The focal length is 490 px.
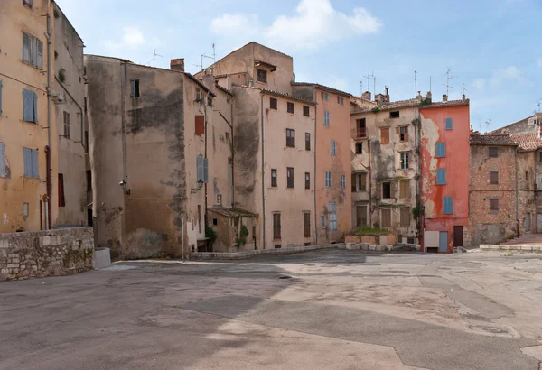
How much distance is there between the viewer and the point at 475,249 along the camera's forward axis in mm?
40938

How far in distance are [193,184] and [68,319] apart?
67.1 feet

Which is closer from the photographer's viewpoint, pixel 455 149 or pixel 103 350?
pixel 103 350

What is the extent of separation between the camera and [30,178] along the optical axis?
22.6 metres

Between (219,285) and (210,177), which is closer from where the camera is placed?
(219,285)

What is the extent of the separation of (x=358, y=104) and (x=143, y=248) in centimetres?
3252

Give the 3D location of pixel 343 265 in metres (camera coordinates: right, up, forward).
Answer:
(4.15, -4.61, 27.77)

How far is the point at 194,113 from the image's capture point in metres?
33.7

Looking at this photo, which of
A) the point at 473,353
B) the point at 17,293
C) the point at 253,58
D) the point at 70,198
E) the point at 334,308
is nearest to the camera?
the point at 473,353

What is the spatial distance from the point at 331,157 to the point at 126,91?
884 inches

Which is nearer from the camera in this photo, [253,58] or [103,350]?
[103,350]

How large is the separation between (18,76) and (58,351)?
54.3 feet

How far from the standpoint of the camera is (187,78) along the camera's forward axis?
106 feet

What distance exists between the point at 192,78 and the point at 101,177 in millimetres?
9074

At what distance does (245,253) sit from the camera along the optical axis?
1309 inches

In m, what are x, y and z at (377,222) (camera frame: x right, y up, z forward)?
(11.28, -3.99, 51.72)

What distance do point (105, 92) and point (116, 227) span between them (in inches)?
360

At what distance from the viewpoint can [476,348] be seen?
9719 mm

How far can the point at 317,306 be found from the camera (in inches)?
553

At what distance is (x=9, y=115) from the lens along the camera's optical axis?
21.5 metres

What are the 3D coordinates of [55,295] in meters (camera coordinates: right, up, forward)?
(-7.24, -3.72, 16.36)

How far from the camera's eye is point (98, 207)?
32750 mm

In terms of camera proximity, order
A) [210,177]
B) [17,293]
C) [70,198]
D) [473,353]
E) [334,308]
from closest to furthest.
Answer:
[473,353] < [334,308] < [17,293] < [70,198] < [210,177]
